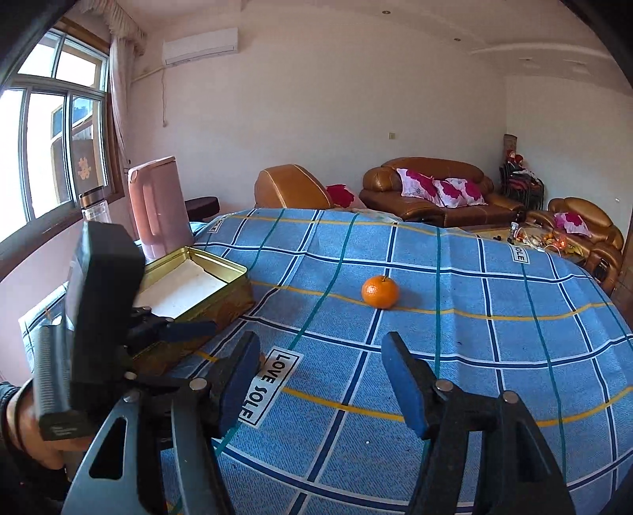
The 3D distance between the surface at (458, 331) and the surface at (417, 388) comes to 221 millimetres.
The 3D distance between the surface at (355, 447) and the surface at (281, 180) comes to 1434 millimetres.
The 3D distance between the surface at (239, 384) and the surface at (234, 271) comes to 277 millimetres.
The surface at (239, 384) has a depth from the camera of 85 millimetres.
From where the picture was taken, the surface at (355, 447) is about 154 millimetres away.
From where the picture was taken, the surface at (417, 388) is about 74 millimetres away.
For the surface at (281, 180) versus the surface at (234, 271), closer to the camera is the surface at (234, 271).
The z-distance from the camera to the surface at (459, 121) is 2558 millimetres.
